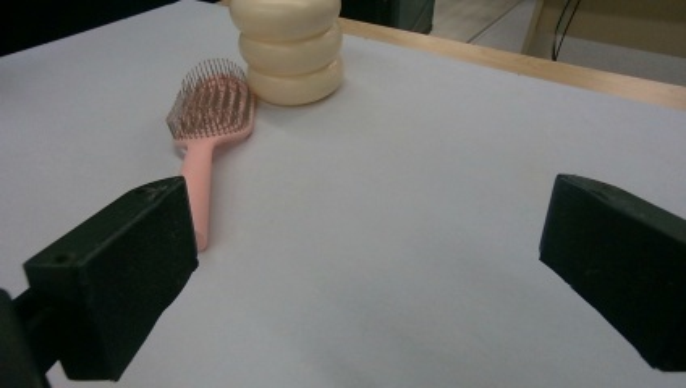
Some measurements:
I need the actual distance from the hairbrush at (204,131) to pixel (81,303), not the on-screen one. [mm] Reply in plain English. Approximately 266 mm.
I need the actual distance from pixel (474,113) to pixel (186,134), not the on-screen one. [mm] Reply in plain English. Approximately 261 mm.
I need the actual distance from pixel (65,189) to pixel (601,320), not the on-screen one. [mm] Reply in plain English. Approximately 383 mm.
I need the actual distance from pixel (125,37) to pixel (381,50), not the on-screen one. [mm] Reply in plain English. Approximately 385 mm.
